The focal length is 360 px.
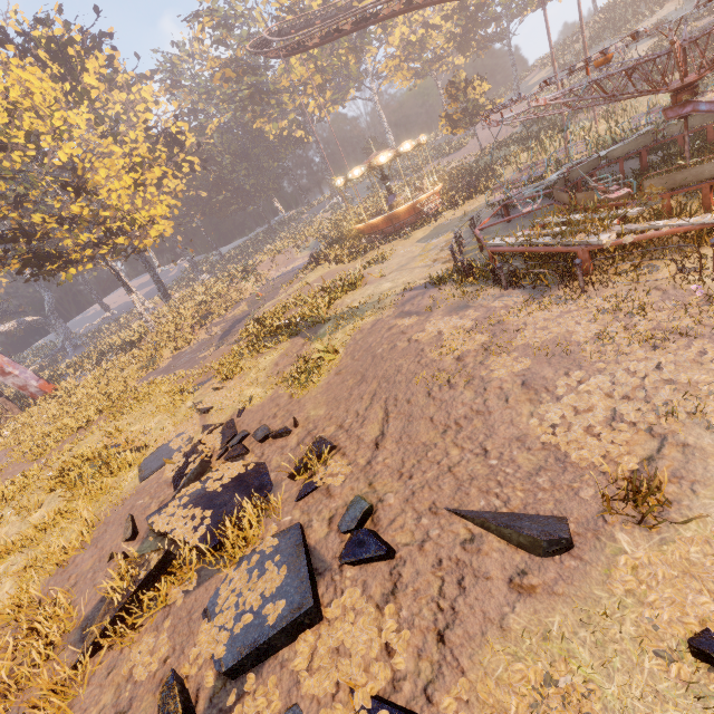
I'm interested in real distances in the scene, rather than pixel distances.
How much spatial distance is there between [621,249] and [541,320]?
2.61 meters

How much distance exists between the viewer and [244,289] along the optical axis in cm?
3850

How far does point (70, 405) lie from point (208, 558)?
23.8 metres

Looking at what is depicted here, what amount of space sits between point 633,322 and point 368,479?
5141 millimetres

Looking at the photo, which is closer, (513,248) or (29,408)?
(513,248)

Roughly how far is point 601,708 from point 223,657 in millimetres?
3967

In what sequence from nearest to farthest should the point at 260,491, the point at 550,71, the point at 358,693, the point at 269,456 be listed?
the point at 358,693, the point at 260,491, the point at 269,456, the point at 550,71

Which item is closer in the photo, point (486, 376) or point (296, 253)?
point (486, 376)

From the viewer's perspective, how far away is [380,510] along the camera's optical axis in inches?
211

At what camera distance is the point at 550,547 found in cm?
383

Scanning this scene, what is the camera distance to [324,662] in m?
3.89

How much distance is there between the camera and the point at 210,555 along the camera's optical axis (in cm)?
587

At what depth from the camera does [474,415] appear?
6102 millimetres

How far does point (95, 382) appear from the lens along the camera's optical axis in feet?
83.5

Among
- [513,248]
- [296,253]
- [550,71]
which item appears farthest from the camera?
[550,71]

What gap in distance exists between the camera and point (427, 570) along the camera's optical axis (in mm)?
4293

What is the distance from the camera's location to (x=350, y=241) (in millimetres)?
28531

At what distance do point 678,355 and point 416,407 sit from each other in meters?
3.96

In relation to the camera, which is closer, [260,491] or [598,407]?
[598,407]

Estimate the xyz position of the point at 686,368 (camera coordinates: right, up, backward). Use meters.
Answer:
(4.43, -0.16, -4.80)

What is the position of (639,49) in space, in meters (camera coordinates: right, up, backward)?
(26.54, 28.84, -33.50)

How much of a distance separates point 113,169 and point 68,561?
105 ft

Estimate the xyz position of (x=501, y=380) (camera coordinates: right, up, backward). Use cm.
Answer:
(253, -42, -624)
